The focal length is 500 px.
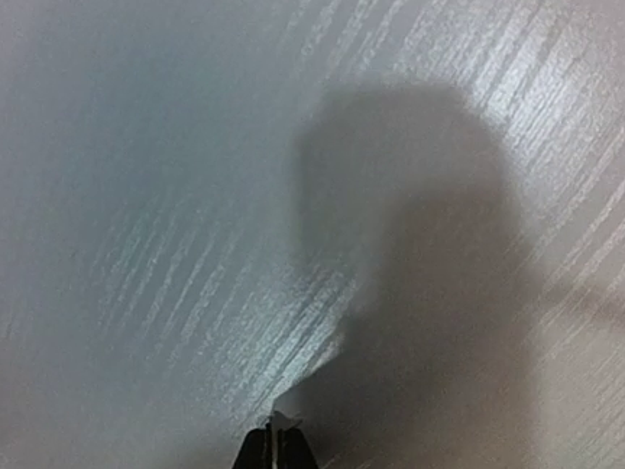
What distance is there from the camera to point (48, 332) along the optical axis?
0.115 metres

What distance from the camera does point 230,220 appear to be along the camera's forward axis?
0.094 meters

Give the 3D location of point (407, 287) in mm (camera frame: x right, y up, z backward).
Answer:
(17, -9, -86)

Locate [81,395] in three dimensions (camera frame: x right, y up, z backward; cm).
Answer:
(-5.9, -4.3, -11.5)

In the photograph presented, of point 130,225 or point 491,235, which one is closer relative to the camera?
point 491,235

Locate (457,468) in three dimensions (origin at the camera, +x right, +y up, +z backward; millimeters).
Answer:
(30, -47, -89)

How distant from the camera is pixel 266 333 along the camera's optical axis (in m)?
0.095

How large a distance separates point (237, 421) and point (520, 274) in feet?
0.212

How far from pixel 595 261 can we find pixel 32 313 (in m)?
0.130

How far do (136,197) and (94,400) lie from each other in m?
0.056

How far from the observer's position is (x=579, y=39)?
70 millimetres

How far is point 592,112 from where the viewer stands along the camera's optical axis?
72mm

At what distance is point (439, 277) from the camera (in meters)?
0.084

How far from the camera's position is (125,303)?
0.105 m

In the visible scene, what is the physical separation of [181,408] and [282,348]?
0.031m

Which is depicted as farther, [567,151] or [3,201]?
[3,201]

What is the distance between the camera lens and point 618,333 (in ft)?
0.250

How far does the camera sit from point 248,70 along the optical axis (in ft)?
0.287

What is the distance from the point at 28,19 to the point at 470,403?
0.133 m
